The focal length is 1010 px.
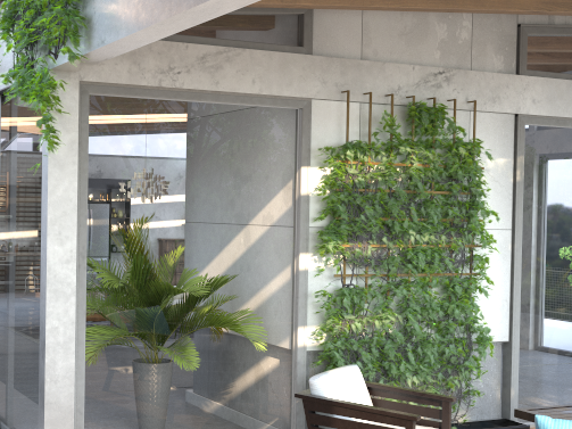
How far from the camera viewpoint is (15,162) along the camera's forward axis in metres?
7.79

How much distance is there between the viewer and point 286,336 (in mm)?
7597

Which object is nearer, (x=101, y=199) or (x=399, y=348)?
(x=101, y=199)

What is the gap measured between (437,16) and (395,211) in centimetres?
169

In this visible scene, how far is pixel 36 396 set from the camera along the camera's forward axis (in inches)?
282

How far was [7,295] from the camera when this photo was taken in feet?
26.2

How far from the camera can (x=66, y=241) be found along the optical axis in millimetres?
6700

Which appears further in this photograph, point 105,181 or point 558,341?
point 558,341

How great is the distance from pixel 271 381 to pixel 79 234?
1875 mm

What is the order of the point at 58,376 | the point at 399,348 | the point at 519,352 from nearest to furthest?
the point at 58,376 → the point at 399,348 → the point at 519,352

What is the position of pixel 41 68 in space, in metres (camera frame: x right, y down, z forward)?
(-1.66, -0.99, 6.77)

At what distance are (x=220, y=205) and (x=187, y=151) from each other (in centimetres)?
46

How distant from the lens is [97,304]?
6867 mm

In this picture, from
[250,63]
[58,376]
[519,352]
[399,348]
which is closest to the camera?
[58,376]

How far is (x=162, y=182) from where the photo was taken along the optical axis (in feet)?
23.3

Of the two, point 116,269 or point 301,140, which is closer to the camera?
point 116,269

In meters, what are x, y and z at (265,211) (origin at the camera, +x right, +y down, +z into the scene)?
(-0.15, -0.02, 7.50)

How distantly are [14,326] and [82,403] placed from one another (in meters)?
1.30

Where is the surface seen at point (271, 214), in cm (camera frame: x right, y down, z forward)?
(-11, 0, 752)

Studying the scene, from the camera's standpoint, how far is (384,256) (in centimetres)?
780

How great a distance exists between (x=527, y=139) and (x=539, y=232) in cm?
81

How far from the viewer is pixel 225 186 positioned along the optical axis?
7.34 meters

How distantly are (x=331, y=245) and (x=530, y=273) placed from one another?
2.19 m
